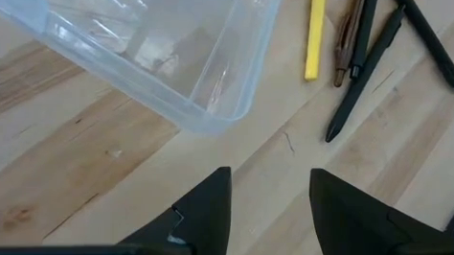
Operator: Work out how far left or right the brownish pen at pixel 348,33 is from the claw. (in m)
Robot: 0.071 metres to the right
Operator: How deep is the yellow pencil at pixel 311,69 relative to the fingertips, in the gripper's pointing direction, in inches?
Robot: ~5.1 inches
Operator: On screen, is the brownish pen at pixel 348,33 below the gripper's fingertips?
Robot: no
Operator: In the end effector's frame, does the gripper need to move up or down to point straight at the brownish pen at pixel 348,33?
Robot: up
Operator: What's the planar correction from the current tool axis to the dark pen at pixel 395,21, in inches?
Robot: 4.7 inches to the right and 2.0 inches up
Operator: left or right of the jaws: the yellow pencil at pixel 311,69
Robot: right
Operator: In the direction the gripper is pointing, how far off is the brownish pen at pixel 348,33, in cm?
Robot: ~15.6 centimetres
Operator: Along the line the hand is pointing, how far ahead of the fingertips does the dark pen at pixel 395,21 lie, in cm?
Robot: ~18.2 centimetres
